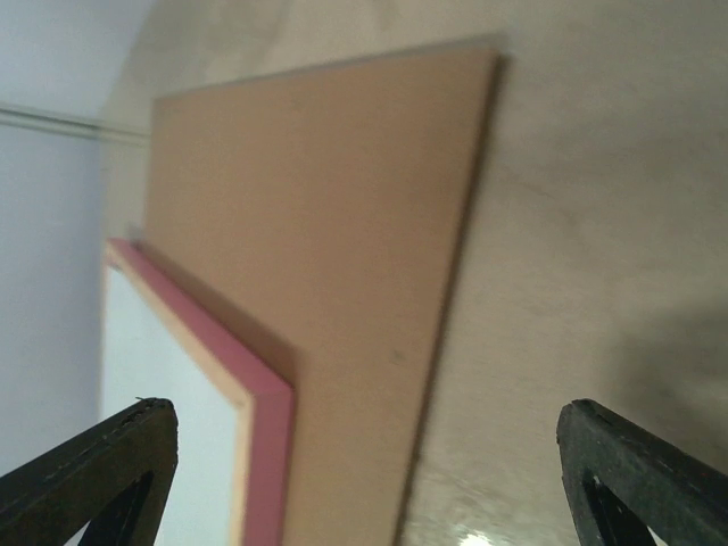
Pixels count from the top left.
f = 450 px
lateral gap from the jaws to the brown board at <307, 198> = 1.1 inches left
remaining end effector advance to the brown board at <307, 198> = 5.1 inches
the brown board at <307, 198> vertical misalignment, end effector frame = 0.4 inches up
